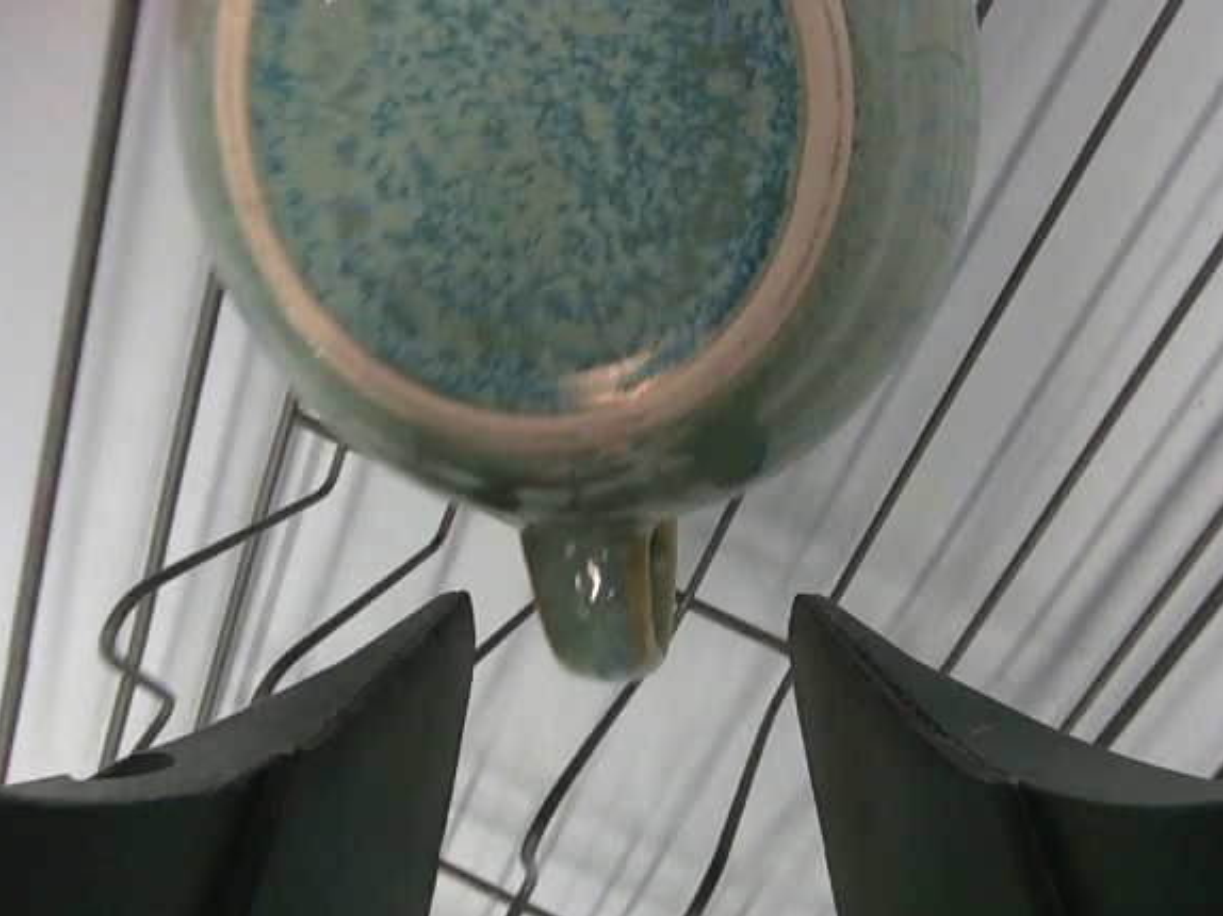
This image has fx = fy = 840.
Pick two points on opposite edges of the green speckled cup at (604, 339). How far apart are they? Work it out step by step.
Real span ≈ 8.5 cm
Edge pixels: (261, 339), (912, 339)
Span in pixels = 912 - 261 = 651 px
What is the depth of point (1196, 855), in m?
0.045
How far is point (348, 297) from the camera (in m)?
0.102
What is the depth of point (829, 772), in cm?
11.9
